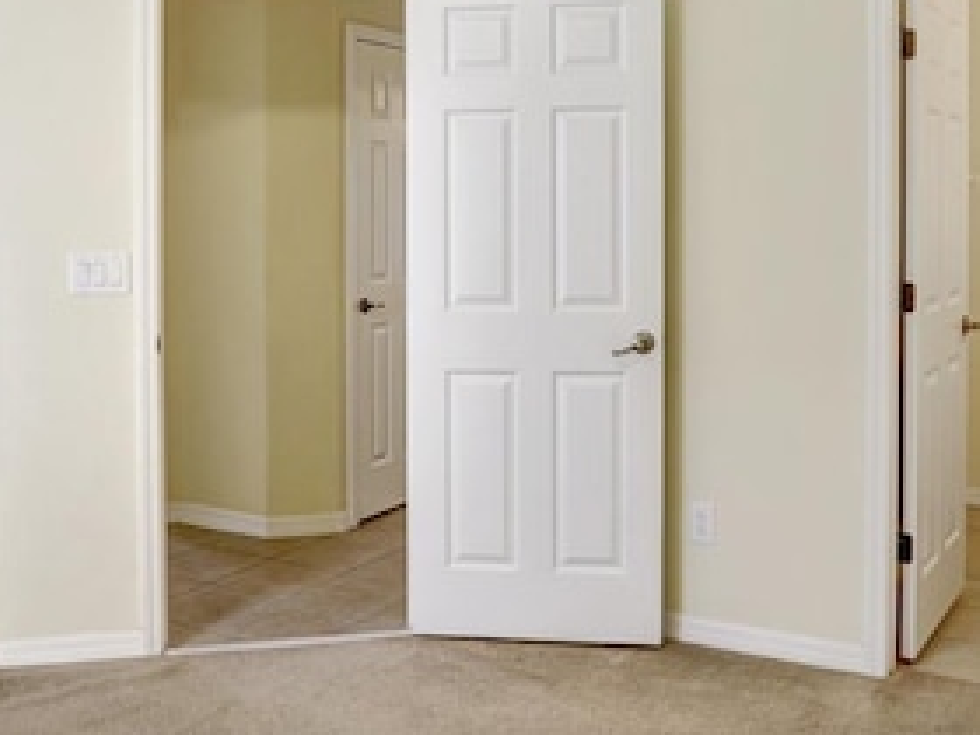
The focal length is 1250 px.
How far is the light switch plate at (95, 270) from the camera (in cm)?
370.5
